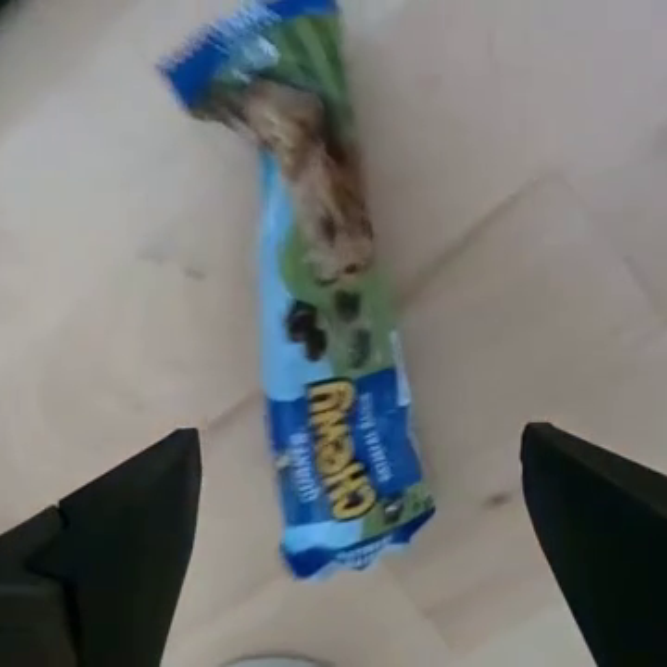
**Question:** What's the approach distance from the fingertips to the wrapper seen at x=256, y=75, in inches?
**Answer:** 1.4in

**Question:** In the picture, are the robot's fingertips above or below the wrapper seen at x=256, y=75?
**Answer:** below

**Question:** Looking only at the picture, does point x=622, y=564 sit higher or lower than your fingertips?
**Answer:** lower

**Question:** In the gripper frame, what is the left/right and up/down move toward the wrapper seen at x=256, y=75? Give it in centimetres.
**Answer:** left by 1.9cm, then up by 6.4cm

